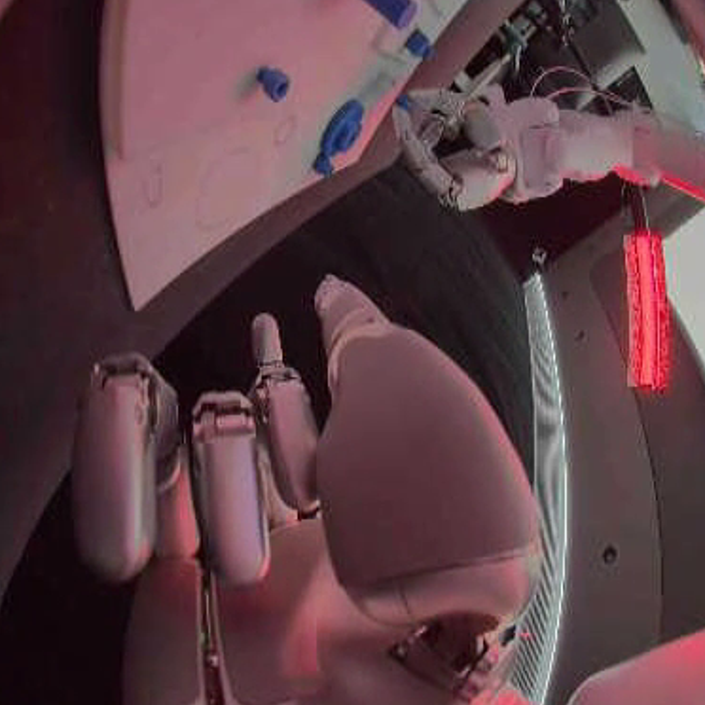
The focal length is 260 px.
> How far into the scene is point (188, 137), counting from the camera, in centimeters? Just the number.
9.9
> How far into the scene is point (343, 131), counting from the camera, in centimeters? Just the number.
24.1
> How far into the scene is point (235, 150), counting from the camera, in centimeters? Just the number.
14.2
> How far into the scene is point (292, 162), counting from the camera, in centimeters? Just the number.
22.3
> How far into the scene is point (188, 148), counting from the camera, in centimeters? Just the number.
10.5
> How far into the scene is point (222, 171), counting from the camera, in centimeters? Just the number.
14.5
